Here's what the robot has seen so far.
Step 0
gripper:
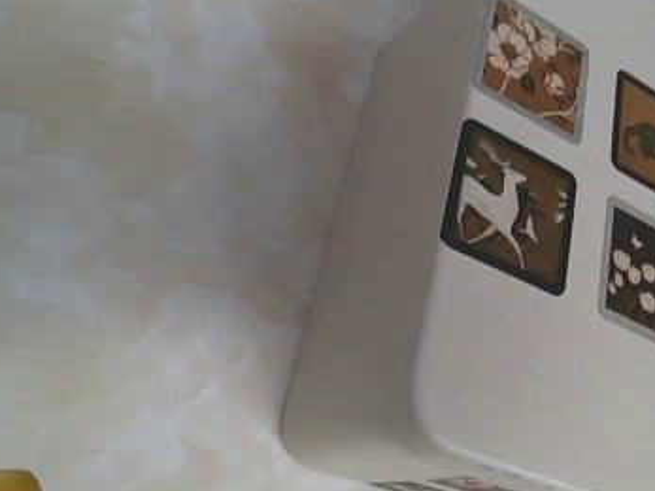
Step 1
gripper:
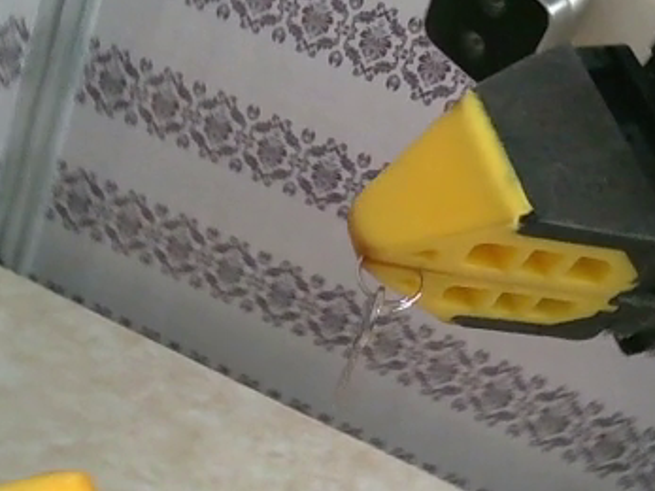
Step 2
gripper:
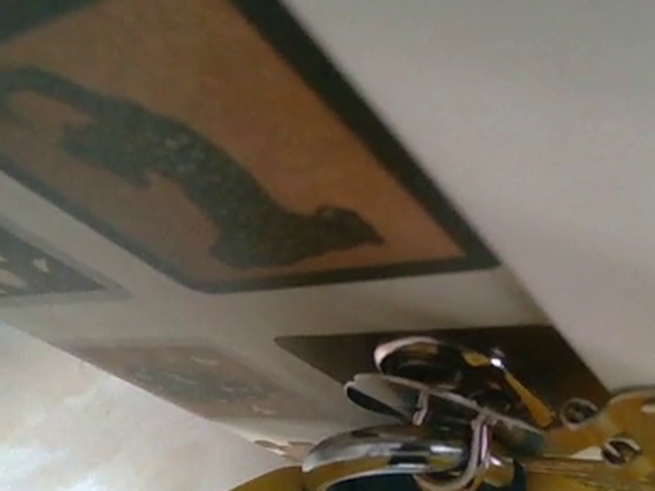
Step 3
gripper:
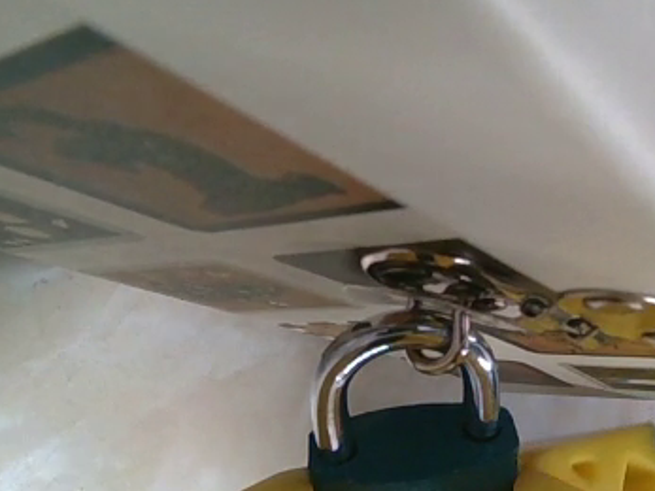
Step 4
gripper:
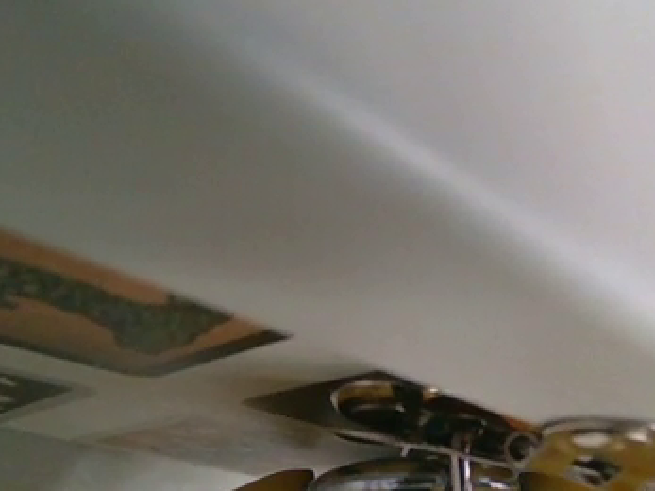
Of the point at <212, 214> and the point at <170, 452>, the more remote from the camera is the point at <170, 452>.
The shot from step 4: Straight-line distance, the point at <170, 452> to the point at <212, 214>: 7.7 cm.
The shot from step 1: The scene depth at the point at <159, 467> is 57.2 cm.
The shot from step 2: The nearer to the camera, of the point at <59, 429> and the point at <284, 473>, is the point at <284, 473>.
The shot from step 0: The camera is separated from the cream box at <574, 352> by 18.5 cm.
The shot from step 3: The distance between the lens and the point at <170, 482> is 15.0 cm.
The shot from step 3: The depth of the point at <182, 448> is 15.1 cm.
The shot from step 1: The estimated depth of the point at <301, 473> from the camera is 62.1 cm.
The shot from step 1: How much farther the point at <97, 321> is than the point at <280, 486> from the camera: 13.9 cm.
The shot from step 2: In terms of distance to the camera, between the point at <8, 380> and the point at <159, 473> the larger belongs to the point at <159, 473>.
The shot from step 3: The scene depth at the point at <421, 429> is 8.8 cm.
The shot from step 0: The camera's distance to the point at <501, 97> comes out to 20.2 cm.
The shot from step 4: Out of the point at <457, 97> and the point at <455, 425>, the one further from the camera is the point at <455, 425>.
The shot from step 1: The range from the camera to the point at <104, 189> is 80.1 cm.
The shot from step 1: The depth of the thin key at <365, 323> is 74.0 cm.
